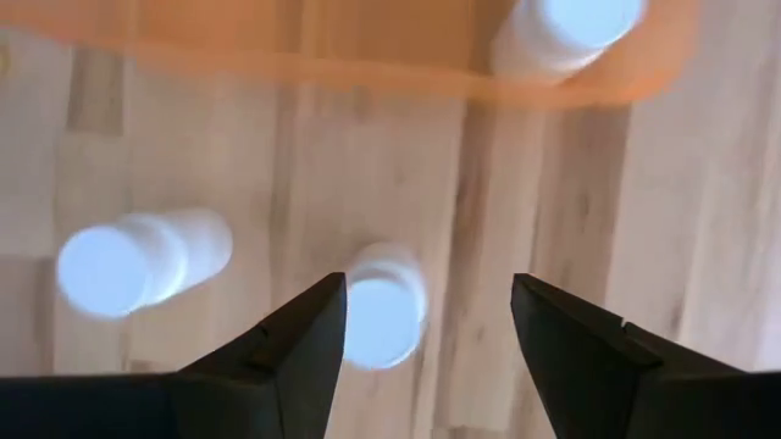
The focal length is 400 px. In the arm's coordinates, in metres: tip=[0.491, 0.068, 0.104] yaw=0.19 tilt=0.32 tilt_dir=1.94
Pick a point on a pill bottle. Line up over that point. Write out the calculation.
Pill bottle: at (381, 304)
Spot straight below the gripper: (429, 245)
Error right in the image ~ -0.019 m
Error up in the image ~ -0.015 m
Image right, in the arm's axes = (cos(yaw), sin(yaw)) = (cos(0.19), sin(0.19)) = (0.982, 0.189)
Image up, in the arm's axes = (-sin(yaw), cos(yaw)) = (-0.189, 0.982)
Move = error right * image right + error up * image up = -0.019 * (0.982, 0.189) + (-0.015) * (-0.189, 0.982) = (-0.016, -0.018) m
New position = tip + move = (0.491, 0.068) + (-0.016, -0.018) = (0.475, 0.050) m
Length of the move = sqrt((-0.016)**2 + (-0.018)**2) = 0.024 m
Lined up before the move (within 0.02 m)? 0.024 >= 0.02, so no
